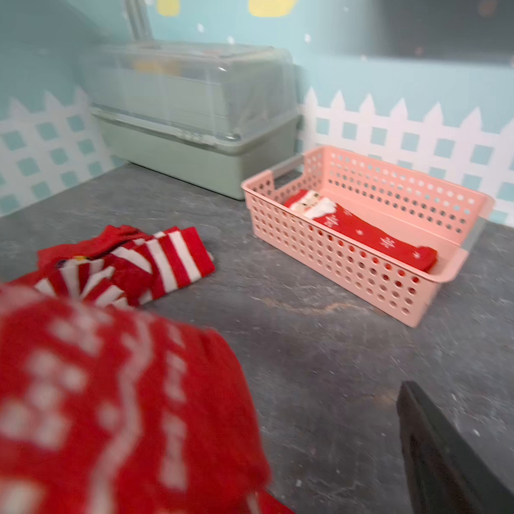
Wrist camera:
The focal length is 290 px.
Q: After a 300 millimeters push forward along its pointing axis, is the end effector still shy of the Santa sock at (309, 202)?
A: yes
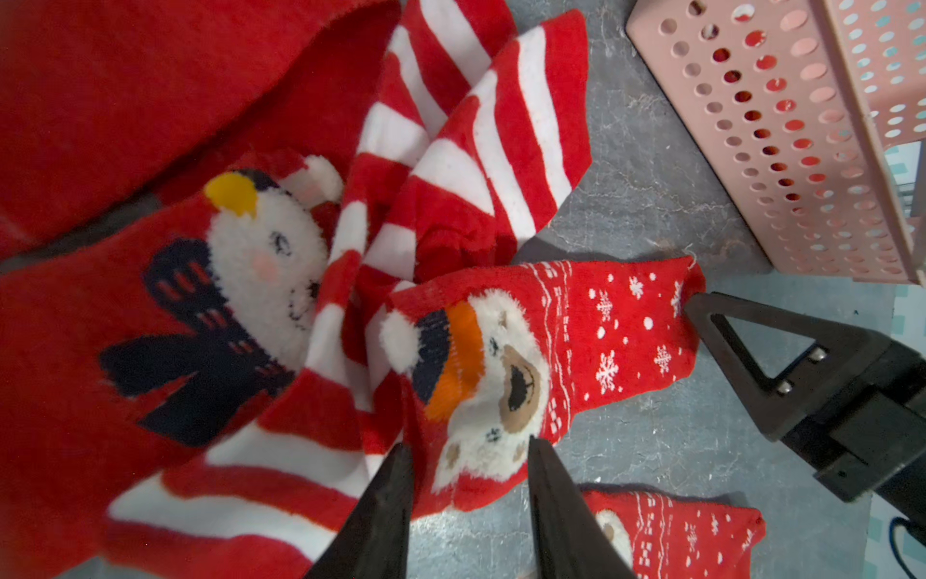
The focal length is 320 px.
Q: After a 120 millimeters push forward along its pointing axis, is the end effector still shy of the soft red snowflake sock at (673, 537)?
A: no
